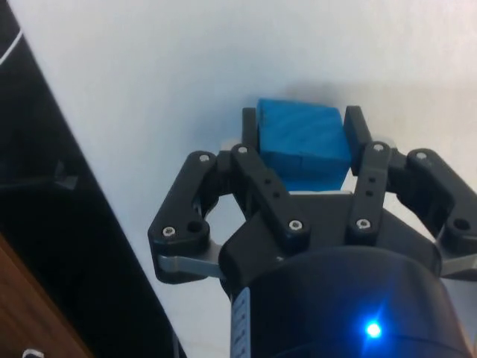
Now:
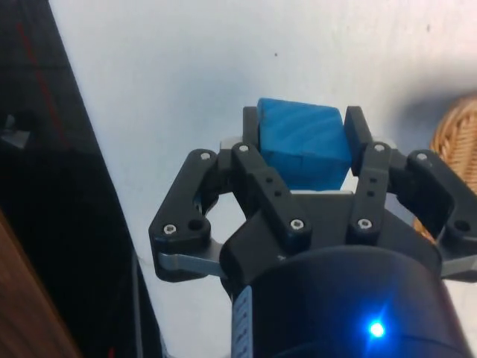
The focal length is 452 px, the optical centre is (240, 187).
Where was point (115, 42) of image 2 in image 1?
[154, 198]
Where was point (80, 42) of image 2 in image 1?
[121, 197]
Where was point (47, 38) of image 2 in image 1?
hidden
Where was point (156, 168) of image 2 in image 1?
[199, 290]
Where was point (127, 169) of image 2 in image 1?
[171, 291]
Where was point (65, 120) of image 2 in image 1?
hidden
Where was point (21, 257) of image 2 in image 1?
[75, 343]
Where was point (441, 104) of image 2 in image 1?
out of view
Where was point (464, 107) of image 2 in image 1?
out of view
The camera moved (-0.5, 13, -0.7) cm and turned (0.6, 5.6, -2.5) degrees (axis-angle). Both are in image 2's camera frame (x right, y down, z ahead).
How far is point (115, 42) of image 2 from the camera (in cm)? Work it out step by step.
In image 1: (154, 198)
Lens distortion: small
Corrected for the turn = (154, 198) rotated by (-0.6, -5.6, 2.5) degrees = (107, 198)
Shift in y = 198 - 42 = 156 px
Pixels from centre = 198 - 187 = 11 px
Depth = (focal length · move down - pixels from centre · move ahead) / shift = (452 · 13 - 11 · (-0.7)) / 156 = (5876 - (-7.7)) / 156 = 5883.7 / 156 = 37.7 cm
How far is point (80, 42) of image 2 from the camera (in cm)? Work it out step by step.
In image 1: (121, 197)
Lens distortion: small
Corrected for the turn = (121, 197) rotated by (-0.6, -5.6, 2.5) degrees = (72, 196)
Shift in y = 196 - 42 = 154 px
Pixels from centre = 196 - 187 = 9 px
Depth = (focal length · move down - pixels from centre · move ahead) / shift = (452 · 13 - 9 · (-0.7)) / 154 = (5876 - (-6.3)) / 154 = 5882.3 / 154 = 38.2 cm
